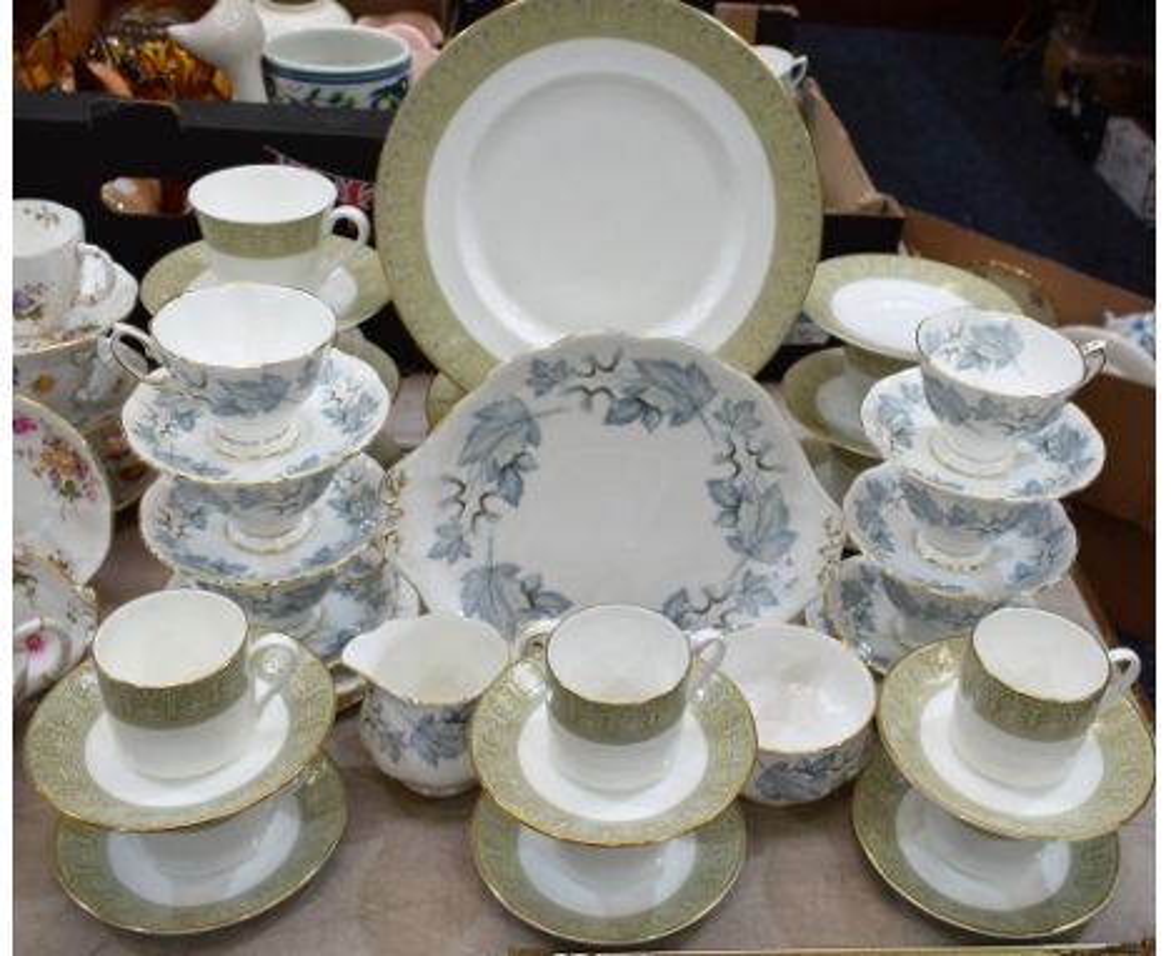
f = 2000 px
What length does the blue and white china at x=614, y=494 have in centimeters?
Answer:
23.0
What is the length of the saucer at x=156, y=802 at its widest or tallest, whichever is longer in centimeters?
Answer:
13.5
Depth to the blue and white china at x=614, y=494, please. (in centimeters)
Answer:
105.2
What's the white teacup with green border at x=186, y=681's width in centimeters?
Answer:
8.4
